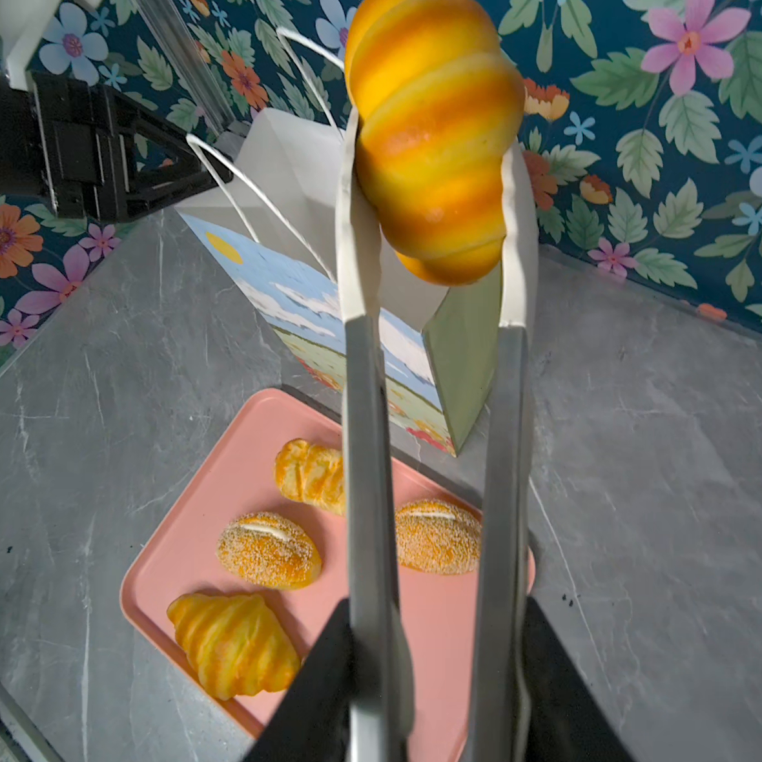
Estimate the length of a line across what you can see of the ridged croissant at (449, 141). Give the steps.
Real size ≈ 4.1 cm
Edge pixels: (356, 141), (514, 141)
Size in pixels = 514 − 356 = 158 px
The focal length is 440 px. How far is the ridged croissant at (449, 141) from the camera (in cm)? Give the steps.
Depth = focal length × real size / size in pixels = 440 × 4.1 / 158 = 11.4 cm
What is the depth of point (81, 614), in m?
0.477
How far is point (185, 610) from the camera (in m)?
0.434
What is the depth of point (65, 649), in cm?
46.5
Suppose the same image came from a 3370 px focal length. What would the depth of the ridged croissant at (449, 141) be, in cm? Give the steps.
Depth = focal length × real size / size in pixels = 3370 × 4.1 / 158 = 87.4 cm
